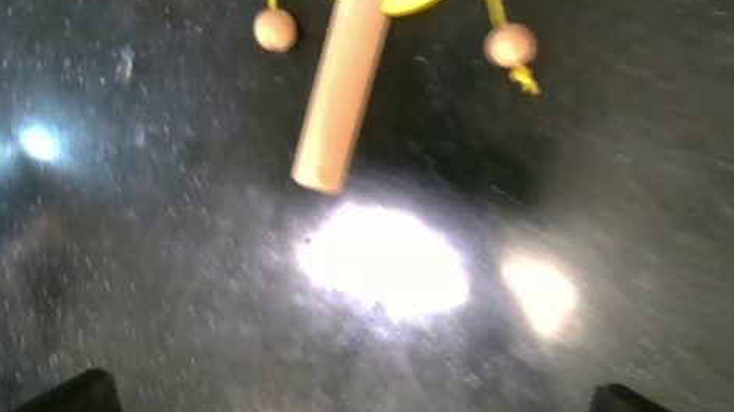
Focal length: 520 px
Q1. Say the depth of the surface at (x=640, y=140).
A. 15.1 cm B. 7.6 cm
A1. A

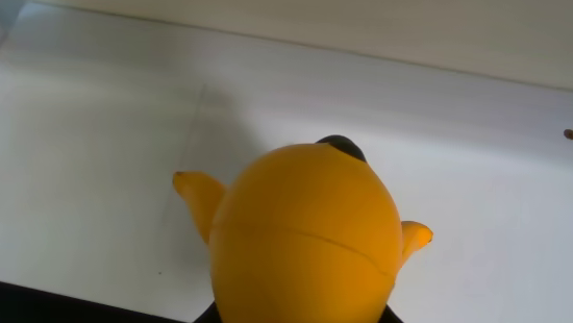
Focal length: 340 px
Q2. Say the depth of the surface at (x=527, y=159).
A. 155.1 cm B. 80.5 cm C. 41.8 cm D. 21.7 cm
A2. D

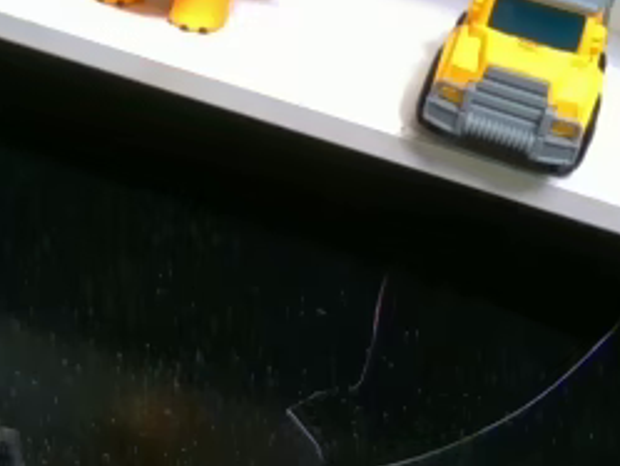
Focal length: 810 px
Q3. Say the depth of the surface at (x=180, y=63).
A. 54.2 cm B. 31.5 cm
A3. B

